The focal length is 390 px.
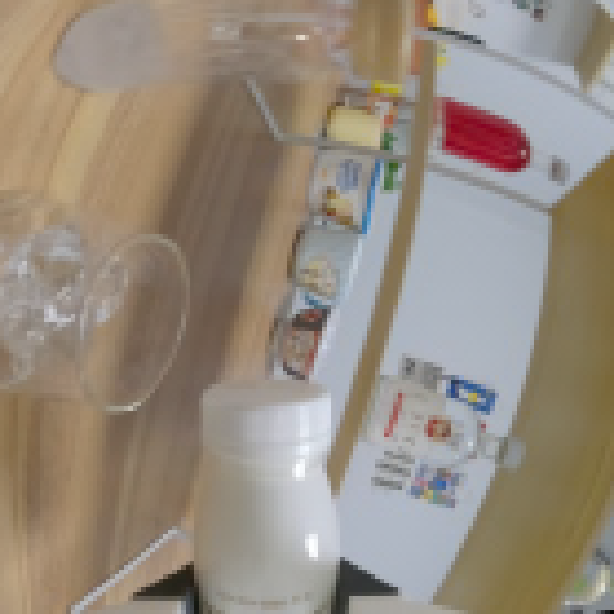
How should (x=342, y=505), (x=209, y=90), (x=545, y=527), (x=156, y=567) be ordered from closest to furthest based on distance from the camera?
(x=545, y=527) → (x=209, y=90) → (x=156, y=567) → (x=342, y=505)

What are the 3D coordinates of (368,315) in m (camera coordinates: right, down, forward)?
(0.325, 0.039, 2.014)

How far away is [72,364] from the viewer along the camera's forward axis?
9.6 cm

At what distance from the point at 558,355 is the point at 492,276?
1.857 meters

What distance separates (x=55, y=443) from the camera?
178 millimetres

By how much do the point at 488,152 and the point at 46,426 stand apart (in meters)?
0.304

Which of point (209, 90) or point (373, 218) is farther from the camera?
point (373, 218)

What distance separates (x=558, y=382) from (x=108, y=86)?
1.188 ft

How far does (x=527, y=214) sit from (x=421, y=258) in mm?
675

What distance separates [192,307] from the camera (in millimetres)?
324

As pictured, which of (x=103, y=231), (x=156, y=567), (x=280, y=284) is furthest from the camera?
(x=280, y=284)

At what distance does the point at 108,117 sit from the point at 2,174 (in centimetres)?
7.2

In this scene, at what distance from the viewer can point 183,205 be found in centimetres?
26.9

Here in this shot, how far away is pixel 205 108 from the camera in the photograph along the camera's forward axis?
258mm

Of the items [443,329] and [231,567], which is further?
[443,329]

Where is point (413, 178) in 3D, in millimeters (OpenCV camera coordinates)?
(54, -66, 182)

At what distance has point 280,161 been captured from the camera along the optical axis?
45.0 cm

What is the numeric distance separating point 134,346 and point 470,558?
354 mm

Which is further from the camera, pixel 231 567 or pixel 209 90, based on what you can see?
pixel 209 90

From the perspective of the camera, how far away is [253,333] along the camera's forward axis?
519mm

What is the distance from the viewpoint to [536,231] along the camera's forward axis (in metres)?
1.924

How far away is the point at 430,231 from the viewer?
6.610 feet

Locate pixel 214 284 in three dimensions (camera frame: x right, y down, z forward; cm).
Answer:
(-8.6, -2.2, 35.6)
